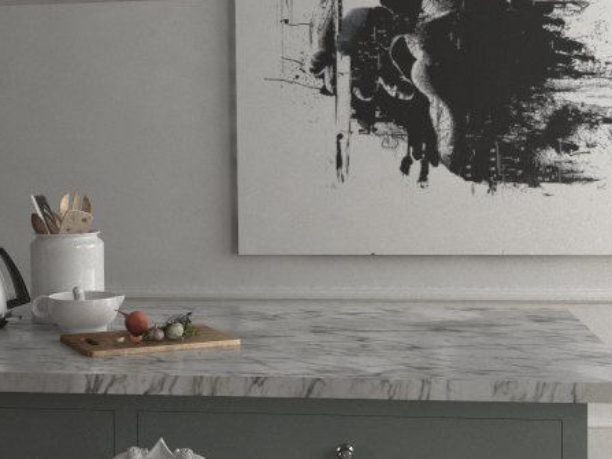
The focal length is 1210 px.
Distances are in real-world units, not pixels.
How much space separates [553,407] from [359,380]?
1.19 ft

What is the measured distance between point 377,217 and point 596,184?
2.31 ft

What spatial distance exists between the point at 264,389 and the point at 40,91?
225 cm

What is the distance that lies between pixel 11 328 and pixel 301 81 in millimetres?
1651

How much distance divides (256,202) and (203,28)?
2.03 ft

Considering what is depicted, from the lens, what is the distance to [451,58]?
4.02 m

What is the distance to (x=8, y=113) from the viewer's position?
13.6 ft

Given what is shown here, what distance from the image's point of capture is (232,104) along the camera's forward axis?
4.11 metres

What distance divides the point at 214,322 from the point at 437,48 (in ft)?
5.23

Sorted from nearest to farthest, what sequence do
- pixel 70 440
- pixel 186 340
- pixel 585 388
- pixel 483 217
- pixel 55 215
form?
pixel 585 388, pixel 70 440, pixel 186 340, pixel 55 215, pixel 483 217

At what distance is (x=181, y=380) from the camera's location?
2204 mm

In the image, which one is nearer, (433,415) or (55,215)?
(433,415)

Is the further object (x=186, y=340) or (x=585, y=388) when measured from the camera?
(x=186, y=340)

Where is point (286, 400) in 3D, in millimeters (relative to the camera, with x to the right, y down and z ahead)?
(-37, 319, 2290)

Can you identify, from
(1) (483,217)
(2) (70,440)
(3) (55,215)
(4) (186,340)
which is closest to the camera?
(2) (70,440)

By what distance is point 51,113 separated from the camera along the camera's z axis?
4146 mm

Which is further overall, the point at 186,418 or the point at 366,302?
the point at 366,302

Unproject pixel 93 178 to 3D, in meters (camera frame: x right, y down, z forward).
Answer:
(-0.73, -0.17, 4.16)

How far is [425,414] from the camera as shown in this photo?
89.7 inches

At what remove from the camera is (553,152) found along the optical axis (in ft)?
13.2

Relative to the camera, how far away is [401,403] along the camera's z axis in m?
2.28

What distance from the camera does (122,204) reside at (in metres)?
4.16

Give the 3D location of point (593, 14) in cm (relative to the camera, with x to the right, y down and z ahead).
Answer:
(91, -69, 399)
